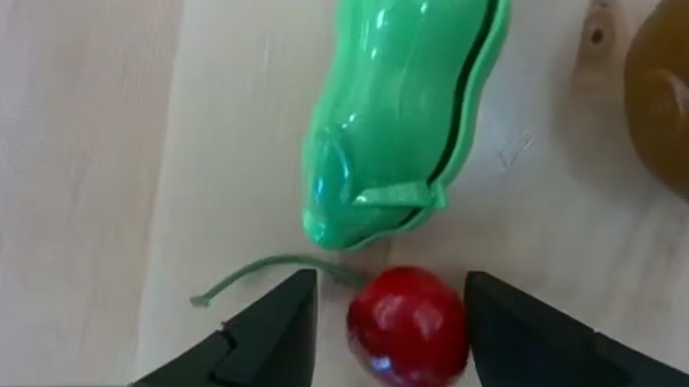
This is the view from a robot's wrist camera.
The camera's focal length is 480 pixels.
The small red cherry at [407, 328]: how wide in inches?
1.1
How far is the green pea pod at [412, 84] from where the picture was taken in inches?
3.3
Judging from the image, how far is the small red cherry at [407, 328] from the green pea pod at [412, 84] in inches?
1.9
